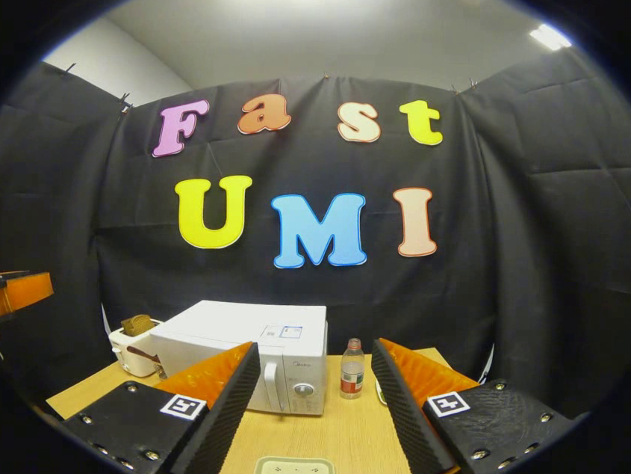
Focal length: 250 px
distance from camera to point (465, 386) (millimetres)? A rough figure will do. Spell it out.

Seventy-two millimetres

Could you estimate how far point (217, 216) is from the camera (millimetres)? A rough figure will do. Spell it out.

Eight hundred eighty millimetres

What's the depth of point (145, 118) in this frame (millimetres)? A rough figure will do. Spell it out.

Eight hundred sixty-four millimetres

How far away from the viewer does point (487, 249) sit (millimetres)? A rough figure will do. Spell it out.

Eight hundred thirty-five millimetres

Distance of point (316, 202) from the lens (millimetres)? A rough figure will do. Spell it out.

Eight hundred ninety-two millimetres

